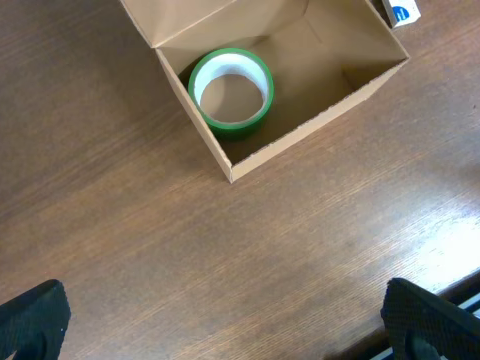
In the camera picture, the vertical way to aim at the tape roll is up.
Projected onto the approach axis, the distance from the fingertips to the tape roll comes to 31.0 centimeters.
